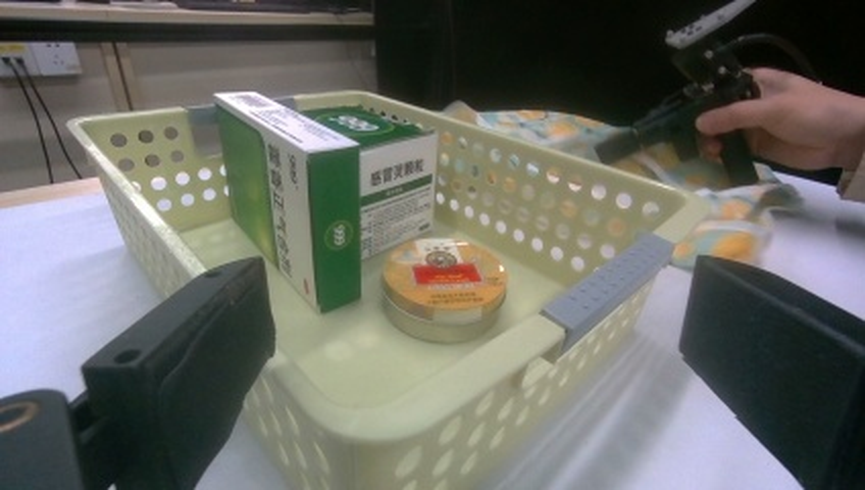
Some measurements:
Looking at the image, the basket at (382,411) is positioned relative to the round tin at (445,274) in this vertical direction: down.
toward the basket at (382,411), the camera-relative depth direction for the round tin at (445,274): closer
